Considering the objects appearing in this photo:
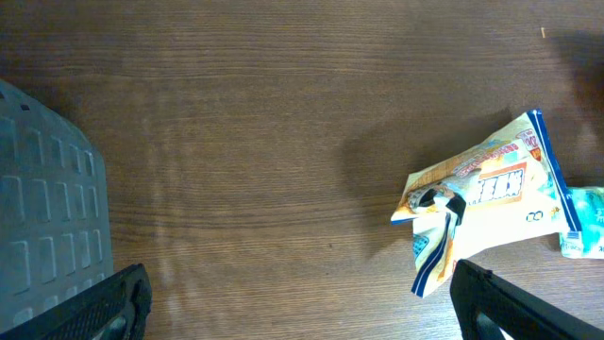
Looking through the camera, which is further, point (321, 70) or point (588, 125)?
point (588, 125)

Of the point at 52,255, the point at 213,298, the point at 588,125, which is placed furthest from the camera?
the point at 588,125

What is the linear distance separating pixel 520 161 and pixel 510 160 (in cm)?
1.4

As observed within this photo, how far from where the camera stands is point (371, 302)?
0.32 m

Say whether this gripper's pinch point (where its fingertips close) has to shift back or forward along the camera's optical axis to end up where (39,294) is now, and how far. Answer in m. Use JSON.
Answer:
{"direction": "forward", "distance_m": 0.095}

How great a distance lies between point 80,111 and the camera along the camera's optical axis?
316 mm

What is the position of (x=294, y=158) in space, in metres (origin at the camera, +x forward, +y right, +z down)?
(0.331, -0.009, -0.014)

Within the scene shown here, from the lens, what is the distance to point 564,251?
336 mm

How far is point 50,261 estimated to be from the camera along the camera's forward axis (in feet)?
0.67

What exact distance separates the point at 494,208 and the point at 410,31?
219 mm

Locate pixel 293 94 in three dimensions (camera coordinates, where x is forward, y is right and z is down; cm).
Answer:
(33.8, -1.0, -8.4)

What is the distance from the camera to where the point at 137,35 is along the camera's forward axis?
13.00 inches

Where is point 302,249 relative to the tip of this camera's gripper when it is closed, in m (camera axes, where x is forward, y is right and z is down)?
(0.225, 0.000, 0.049)

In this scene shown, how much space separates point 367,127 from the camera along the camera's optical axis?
1.121 feet

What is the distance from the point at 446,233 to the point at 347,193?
10.4cm

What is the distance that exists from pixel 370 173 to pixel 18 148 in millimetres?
292

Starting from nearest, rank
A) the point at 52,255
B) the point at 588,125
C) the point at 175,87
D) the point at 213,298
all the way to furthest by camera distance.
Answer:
the point at 52,255
the point at 213,298
the point at 175,87
the point at 588,125

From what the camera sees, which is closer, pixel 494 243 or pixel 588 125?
pixel 494 243

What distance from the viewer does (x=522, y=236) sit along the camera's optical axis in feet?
1.04

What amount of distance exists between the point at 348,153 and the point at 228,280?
7.18 inches

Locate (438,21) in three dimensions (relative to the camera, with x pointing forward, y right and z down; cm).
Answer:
(36.4, 16.2, -17.9)

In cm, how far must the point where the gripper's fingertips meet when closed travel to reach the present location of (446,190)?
20.8

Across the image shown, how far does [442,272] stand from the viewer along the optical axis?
278 mm

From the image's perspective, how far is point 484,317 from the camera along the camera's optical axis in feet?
0.25

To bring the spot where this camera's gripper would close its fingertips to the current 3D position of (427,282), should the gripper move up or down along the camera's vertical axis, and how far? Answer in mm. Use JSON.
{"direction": "down", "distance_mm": 70}

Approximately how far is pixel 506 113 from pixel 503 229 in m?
0.14

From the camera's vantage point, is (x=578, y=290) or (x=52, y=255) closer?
(x=52, y=255)
